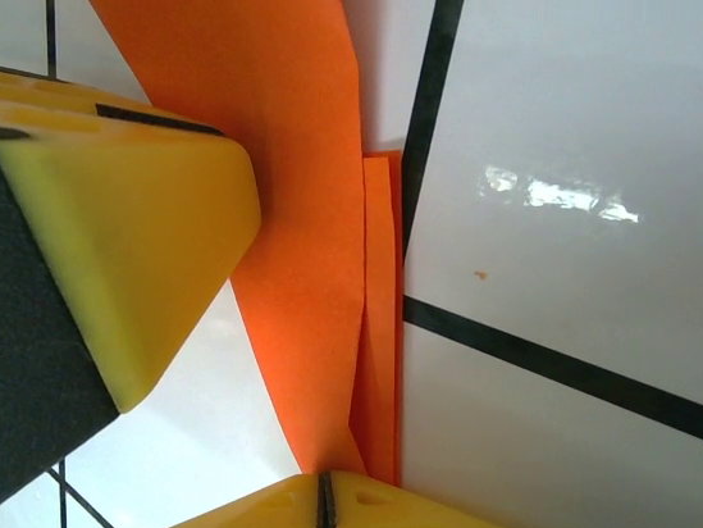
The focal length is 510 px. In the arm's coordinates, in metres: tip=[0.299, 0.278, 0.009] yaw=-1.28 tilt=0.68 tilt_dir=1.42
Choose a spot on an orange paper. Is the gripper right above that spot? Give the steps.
Orange paper: pixel (305, 191)
Going straight down, the gripper lands at: (335, 494)
Offset right in the image: about -0.001 m
Offset up in the image: about 0.055 m
Image right, in the arm's axes = (cos(yaw), sin(yaw)) = (cos(-1.28), sin(-1.28)) = (0.287, -0.958)
Image up, in the arm's axes = (-sin(yaw), cos(yaw)) = (0.958, 0.287)
Move = offset right * image right + offset up * image up = -0.001 * (0.287, -0.958) + 0.055 * (0.958, 0.287) = (0.052, 0.017) m
New position = tip + move = (0.299, 0.278) + (0.052, 0.017) = (0.351, 0.295) m
Distance to move = sqrt(0.052^2 + 0.017^2) = 0.055 m
Lined up (within 0.02 m)? 0.055 >= 0.02, so no
